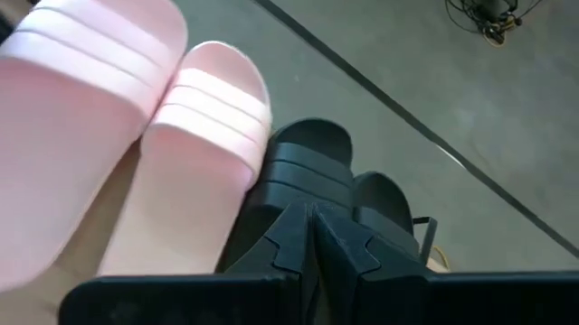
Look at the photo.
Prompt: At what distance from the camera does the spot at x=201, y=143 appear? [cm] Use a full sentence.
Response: In this image, the depth of the spot at x=201, y=143 is roughly 21.6cm.

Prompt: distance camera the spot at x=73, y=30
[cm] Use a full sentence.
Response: The camera is separated from the spot at x=73, y=30 by 19.6cm.

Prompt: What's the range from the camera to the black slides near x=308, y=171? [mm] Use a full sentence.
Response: The distance from the camera to the black slides near x=308, y=171 is 234mm.

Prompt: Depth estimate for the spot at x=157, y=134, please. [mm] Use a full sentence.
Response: The spot at x=157, y=134 lies at roughly 213mm from the camera.

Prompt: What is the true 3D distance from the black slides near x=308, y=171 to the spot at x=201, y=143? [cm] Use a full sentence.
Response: The distance of the black slides near x=308, y=171 from the spot at x=201, y=143 is about 8.4cm.

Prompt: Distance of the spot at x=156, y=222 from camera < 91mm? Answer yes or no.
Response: No

